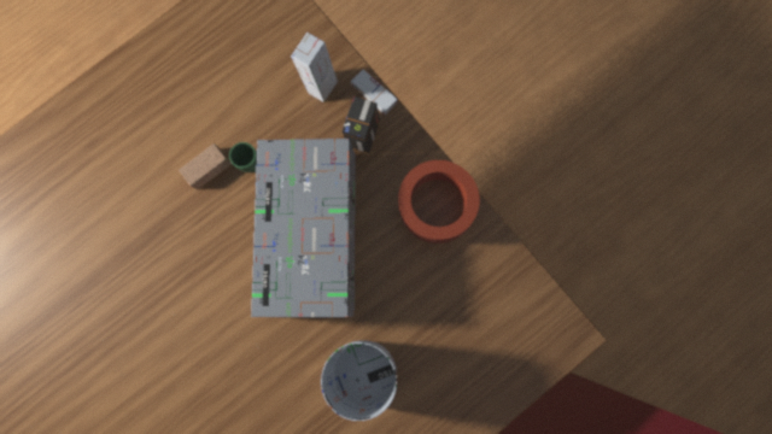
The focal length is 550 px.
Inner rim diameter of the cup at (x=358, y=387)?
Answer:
9 centimeters
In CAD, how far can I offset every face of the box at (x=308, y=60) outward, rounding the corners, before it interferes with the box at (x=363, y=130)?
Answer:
6 centimeters
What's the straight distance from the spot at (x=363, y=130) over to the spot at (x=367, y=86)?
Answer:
11 centimeters
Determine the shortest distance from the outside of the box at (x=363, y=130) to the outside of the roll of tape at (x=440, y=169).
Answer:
7 centimeters
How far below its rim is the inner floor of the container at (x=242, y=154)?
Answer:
4 centimeters
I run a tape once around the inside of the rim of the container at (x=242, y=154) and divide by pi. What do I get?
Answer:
3 centimeters
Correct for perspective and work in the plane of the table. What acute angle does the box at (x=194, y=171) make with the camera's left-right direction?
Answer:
38°
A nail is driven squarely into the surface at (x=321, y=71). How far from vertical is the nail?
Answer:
90°
